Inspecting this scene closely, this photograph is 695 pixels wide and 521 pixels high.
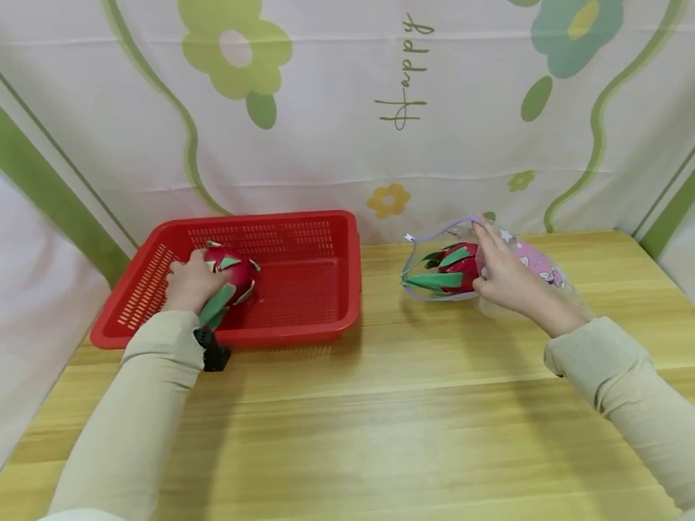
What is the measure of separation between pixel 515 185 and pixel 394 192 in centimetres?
21.5

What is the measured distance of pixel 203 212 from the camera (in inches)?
24.04

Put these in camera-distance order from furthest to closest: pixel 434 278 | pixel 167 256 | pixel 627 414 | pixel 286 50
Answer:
1. pixel 167 256
2. pixel 434 278
3. pixel 286 50
4. pixel 627 414

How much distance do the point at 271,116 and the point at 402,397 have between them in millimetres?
461

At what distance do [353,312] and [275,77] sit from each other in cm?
34.1

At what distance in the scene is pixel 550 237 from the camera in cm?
64.0

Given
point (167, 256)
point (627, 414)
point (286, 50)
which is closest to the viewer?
point (627, 414)

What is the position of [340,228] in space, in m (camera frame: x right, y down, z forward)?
(-0.010, -0.063, 0.603)

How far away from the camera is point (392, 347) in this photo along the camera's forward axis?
512 millimetres

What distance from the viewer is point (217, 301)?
20.52 inches

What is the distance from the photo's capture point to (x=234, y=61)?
41.0 cm

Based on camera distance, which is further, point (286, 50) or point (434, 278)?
point (434, 278)

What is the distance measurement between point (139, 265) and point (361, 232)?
376 millimetres

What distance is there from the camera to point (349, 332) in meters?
0.542

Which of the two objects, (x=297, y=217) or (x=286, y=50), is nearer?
(x=286, y=50)

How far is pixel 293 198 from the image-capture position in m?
0.582

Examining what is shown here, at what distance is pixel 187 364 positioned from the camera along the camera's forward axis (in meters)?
0.335

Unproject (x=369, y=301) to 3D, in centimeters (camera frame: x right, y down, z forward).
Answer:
(3.9, 7.9, 58.5)

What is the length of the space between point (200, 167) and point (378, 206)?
293 millimetres

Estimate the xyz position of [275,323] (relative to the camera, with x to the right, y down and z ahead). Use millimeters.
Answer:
(-116, 113, 556)

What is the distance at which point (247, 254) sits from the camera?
672mm

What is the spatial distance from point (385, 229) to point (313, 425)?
0.380m
